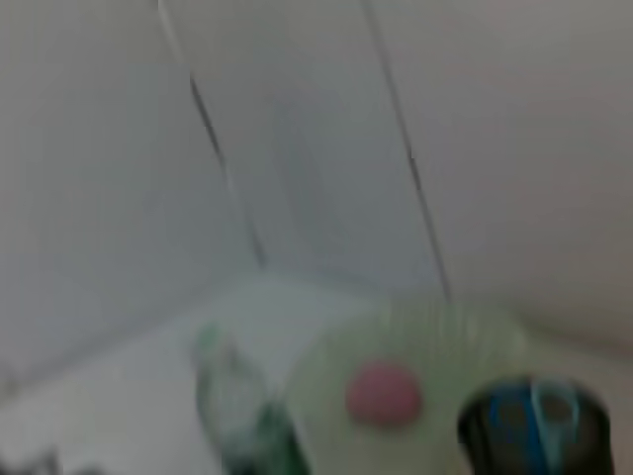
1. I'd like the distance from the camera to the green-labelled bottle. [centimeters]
39.8
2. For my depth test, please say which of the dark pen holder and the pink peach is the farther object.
pink peach
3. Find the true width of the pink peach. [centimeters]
6.4
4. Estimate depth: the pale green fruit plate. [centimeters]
57.4
